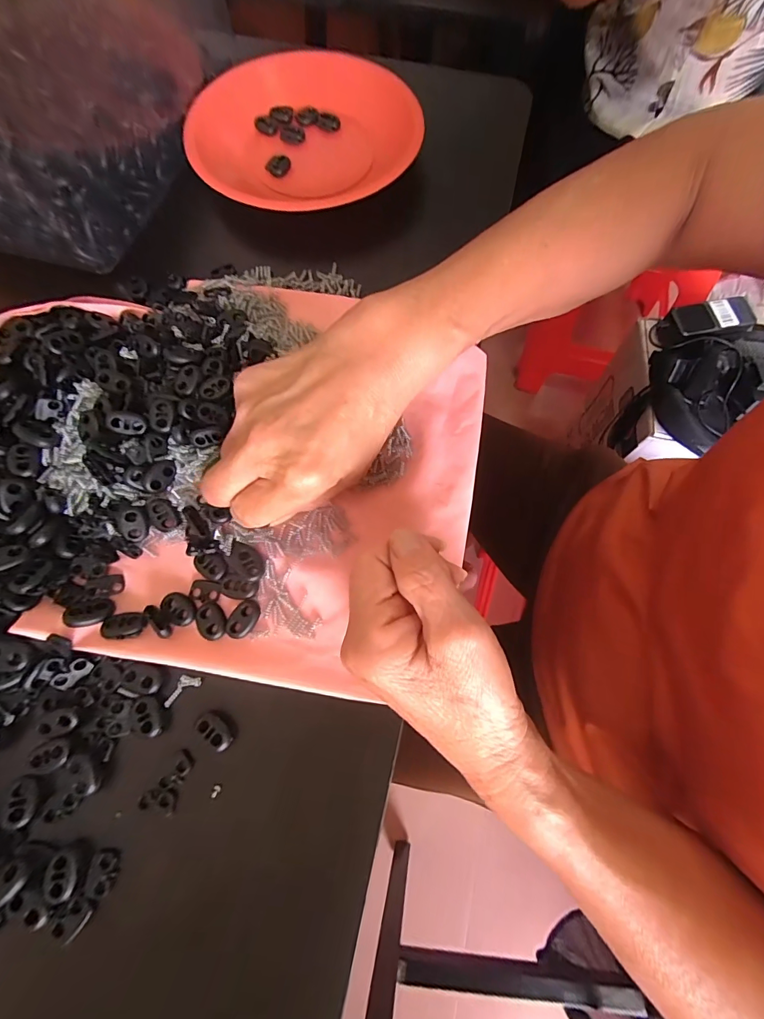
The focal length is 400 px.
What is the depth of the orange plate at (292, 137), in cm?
34.2
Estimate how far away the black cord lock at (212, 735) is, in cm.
21.4
